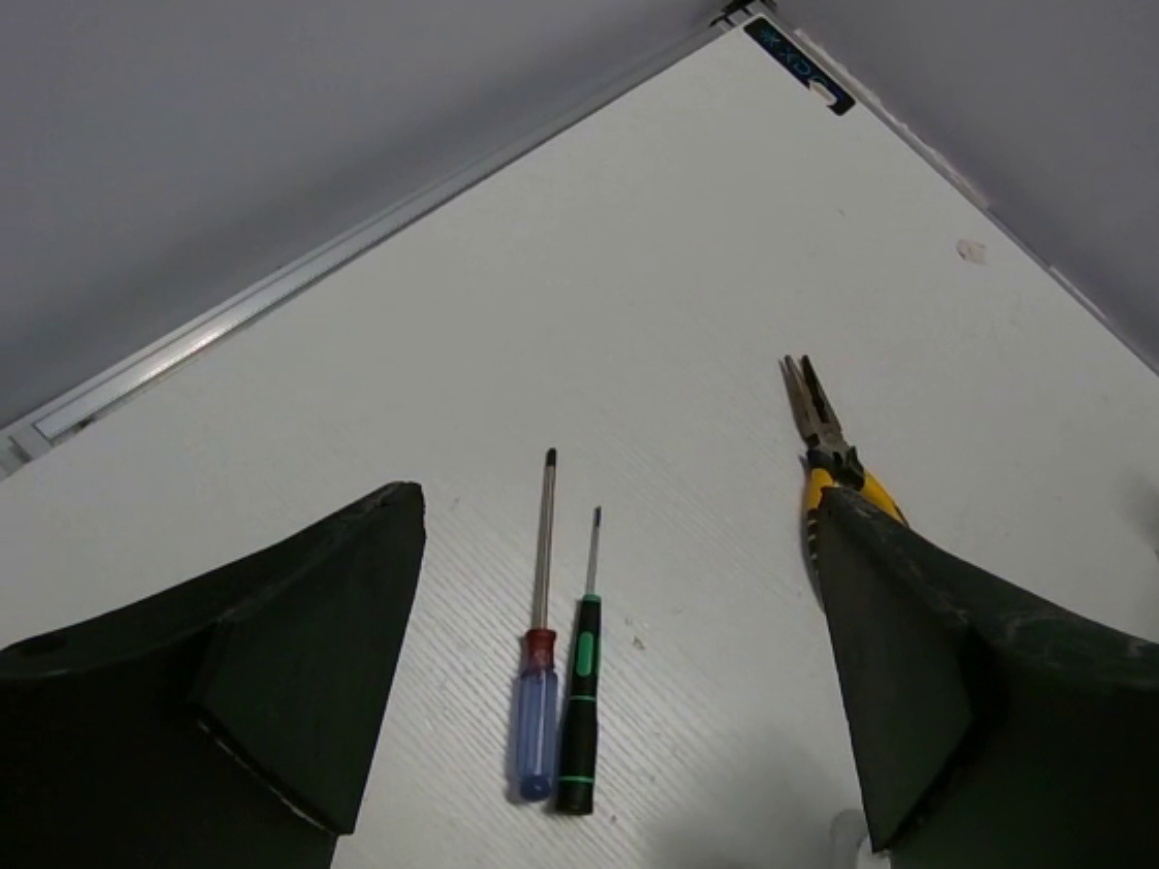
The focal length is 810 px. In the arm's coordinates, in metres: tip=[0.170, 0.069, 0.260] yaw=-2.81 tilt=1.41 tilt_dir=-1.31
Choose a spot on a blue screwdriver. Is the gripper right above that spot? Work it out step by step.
Blue screwdriver: pixel (534, 750)
Spot straight below the gripper: (403, 709)
Gap right in the image ~ 0.056 m
Gap up in the image ~ -0.016 m
Image right, in the arm's axes = (cos(yaw), sin(yaw)) = (cos(-2.81), sin(-2.81)) = (-0.946, -0.326)
Image up, in the arm's axes = (-sin(yaw), cos(yaw)) = (0.326, -0.946)
Move = gap right * image right + gap up * image up = 0.056 * (-0.946, -0.326) + (-0.016) * (0.326, -0.946) = (-0.058, -0.003) m
New position = tip + move = (0.170, 0.069) + (-0.058, -0.003) = (0.112, 0.066) m
Length of the move = sqrt((-0.058)**2 + (-0.003)**2) = 0.058 m
Lined up (within 0.02 m)? 0.058 >= 0.02, so no
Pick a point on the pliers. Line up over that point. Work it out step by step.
Pliers: pixel (833, 461)
Spot straight below the gripper: (403, 709)
Gap right in the image ~ 0.228 m
Gap up in the image ~ 0.154 m
Image right, in the arm's axes = (cos(yaw), sin(yaw)) = (cos(-2.81), sin(-2.81)) = (-0.946, -0.326)
Image up, in the arm's axes = (-sin(yaw), cos(yaw)) = (0.326, -0.946)
Move = gap right * image right + gap up * image up = 0.228 * (-0.946, -0.326) + 0.154 * (0.326, -0.946) = (-0.165, -0.220) m
New position = tip + move = (0.170, 0.069) + (-0.165, -0.220) = (0.005, -0.151) m
Length of the move = sqrt((-0.165)**2 + (-0.220)**2) = 0.275 m
Lined up to begin with (within 0.02 m)? 0.275 >= 0.02, so no
